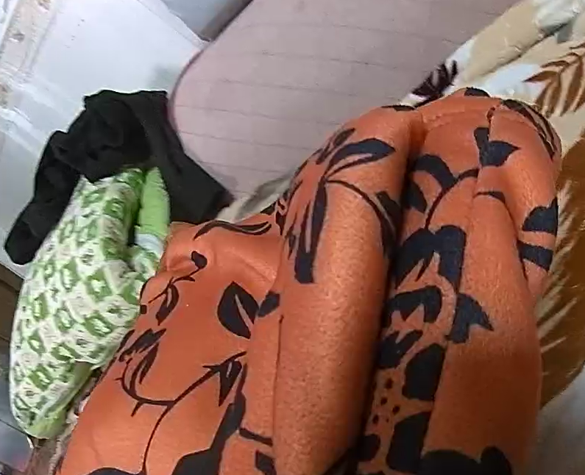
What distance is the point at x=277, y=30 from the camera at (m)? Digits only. 0.451
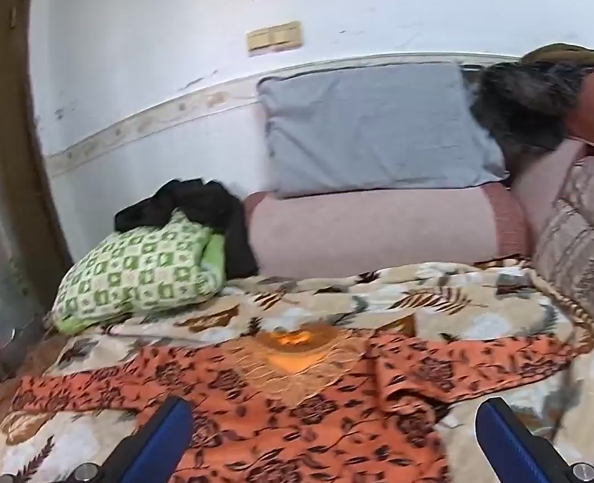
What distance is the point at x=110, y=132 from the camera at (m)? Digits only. 1.156
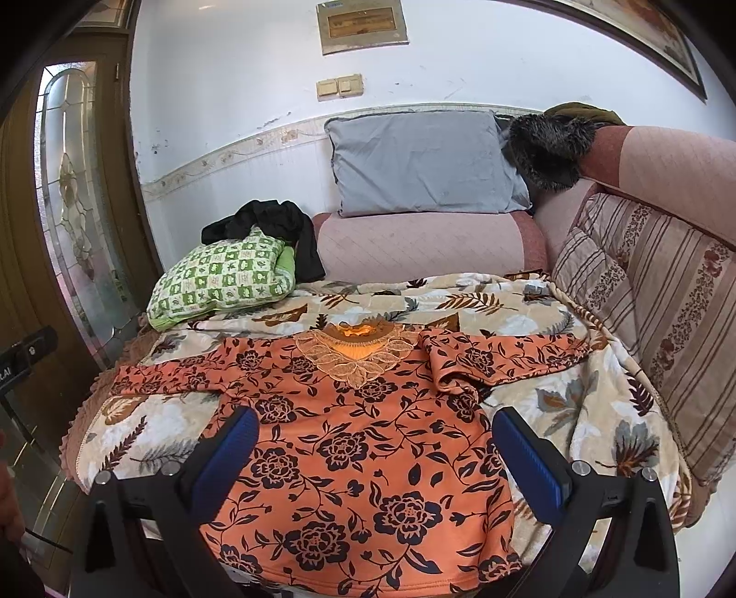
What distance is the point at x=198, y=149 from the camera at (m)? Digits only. 0.906
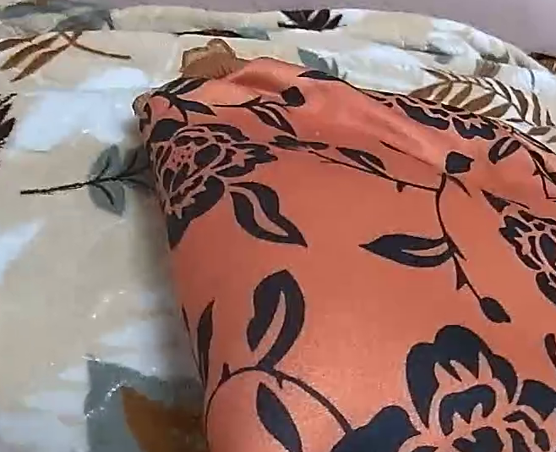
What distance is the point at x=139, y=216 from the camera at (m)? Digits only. 0.236
